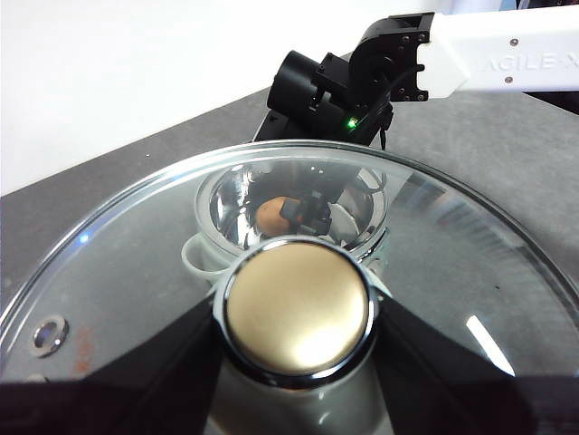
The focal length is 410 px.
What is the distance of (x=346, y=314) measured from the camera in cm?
10.2

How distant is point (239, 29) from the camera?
83.6 cm

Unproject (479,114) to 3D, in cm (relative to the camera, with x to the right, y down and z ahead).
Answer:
(38.3, -21.7, 86.6)

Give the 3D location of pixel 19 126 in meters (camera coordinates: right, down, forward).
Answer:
(-0.444, -0.147, 0.661)

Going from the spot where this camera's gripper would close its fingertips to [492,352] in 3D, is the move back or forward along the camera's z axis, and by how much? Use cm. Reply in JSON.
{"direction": "forward", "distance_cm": 3.8}

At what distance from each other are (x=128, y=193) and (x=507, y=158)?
73.7 centimetres

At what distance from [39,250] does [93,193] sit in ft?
0.435

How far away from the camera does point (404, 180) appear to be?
0.209 m

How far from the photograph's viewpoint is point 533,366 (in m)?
0.160

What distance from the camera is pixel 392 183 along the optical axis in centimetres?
21.2

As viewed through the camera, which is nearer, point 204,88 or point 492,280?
point 492,280

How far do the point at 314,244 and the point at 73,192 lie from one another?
71.3 cm

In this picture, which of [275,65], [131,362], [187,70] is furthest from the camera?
[275,65]

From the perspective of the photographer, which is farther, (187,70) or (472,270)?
(187,70)

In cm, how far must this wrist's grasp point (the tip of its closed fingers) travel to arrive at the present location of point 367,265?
8.3

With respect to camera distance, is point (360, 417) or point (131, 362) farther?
point (360, 417)

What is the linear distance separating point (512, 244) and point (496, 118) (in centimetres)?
78.0

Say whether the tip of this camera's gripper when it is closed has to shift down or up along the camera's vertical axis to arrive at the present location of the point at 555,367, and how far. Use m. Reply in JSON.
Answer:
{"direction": "down", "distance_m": 0.030}

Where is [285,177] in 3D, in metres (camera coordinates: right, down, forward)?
(-0.006, -0.022, 0.224)

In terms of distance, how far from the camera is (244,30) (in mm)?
846

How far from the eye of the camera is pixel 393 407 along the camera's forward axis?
10.3cm

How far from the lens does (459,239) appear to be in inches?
7.52

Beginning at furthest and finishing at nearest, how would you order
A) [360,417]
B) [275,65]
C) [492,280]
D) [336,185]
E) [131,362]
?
[275,65], [336,185], [492,280], [360,417], [131,362]

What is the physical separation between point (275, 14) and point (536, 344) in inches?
34.25

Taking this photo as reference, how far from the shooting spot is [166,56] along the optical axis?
2.506ft

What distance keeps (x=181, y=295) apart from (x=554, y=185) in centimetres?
72.8

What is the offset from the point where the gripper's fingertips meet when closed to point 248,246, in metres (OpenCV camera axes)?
(-0.024, -0.013, 0.077)
